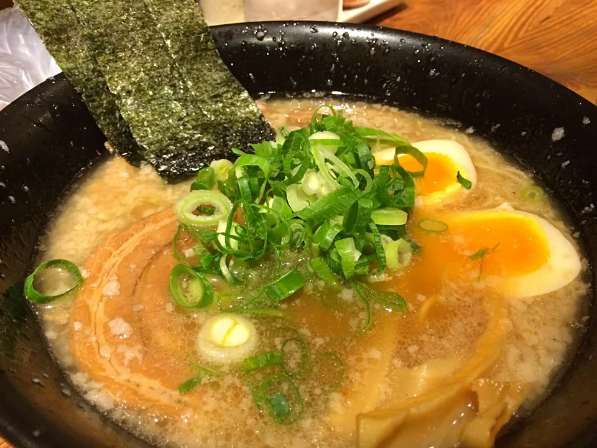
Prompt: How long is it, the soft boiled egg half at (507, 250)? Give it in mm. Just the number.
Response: 51

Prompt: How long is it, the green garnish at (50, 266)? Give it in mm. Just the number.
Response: 18

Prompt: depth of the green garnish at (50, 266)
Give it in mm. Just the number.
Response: 214

